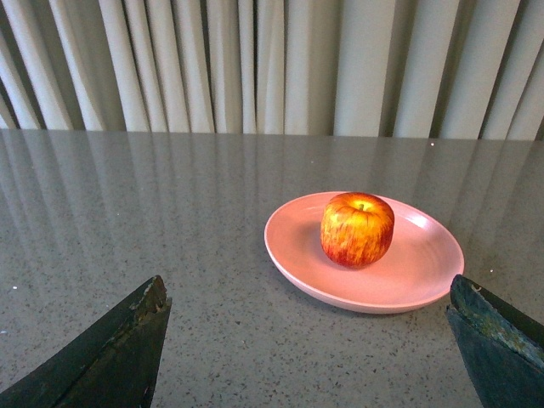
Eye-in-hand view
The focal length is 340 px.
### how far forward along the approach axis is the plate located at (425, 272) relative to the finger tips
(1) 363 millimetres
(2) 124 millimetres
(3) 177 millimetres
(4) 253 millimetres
3

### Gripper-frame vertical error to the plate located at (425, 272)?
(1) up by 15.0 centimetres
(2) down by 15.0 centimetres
2

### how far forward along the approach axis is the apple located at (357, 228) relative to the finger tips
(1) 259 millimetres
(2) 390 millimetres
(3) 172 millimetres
3

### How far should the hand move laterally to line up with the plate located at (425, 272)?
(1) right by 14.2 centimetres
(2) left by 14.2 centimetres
1

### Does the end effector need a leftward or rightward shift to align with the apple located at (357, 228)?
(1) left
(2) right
2

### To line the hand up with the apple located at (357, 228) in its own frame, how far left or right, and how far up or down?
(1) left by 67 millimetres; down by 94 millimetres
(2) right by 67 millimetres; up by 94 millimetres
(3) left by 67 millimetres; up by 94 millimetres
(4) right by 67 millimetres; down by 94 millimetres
4

